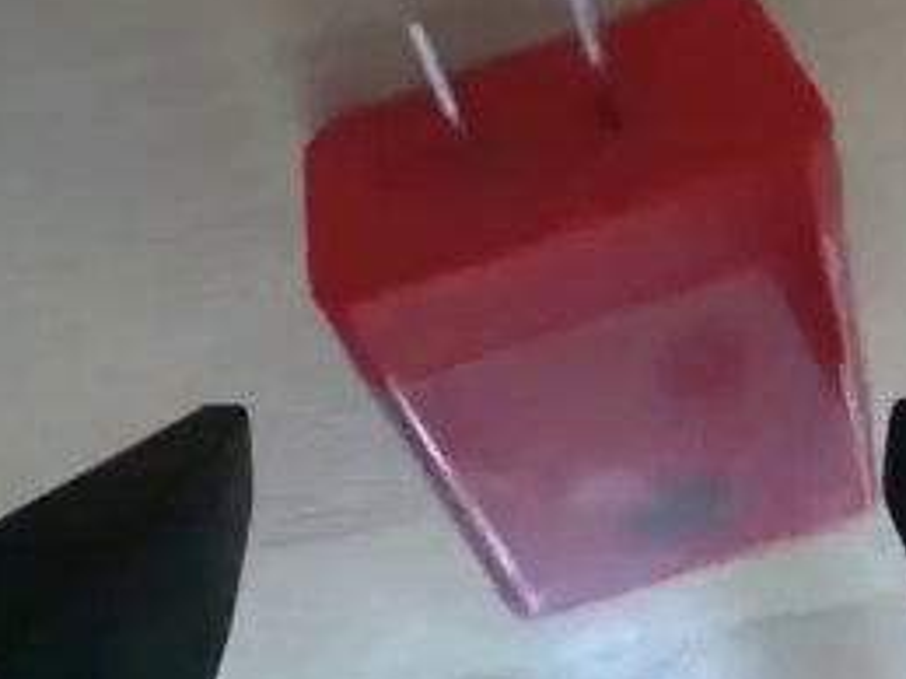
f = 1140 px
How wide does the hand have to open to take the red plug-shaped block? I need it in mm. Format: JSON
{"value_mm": 44}
